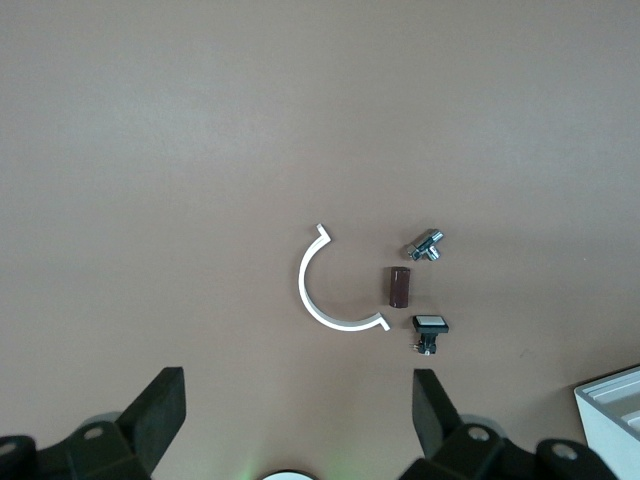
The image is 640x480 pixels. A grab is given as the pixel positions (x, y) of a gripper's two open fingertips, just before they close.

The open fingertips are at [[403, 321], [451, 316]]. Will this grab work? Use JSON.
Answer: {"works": true}

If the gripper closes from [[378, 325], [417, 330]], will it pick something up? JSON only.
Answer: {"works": false, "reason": "finger_hits_object"}

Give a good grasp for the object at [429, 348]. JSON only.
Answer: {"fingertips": [[403, 329], [453, 323]]}

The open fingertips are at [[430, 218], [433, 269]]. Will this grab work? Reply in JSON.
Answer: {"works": true}

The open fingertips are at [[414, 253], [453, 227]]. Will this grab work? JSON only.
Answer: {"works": false, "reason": "finger_hits_object"}

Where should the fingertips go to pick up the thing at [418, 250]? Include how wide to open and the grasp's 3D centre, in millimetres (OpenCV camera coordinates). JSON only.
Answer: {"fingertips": [[416, 233], [438, 262]], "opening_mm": 59, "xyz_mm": [164, 6, 611]}

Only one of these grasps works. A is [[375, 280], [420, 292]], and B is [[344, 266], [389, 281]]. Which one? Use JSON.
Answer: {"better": "A", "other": "finger_hits_object"}

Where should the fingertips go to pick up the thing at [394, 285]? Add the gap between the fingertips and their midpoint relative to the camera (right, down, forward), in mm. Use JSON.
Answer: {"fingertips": [[382, 285], [412, 285]], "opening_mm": 47, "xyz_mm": [119, 66, 620]}

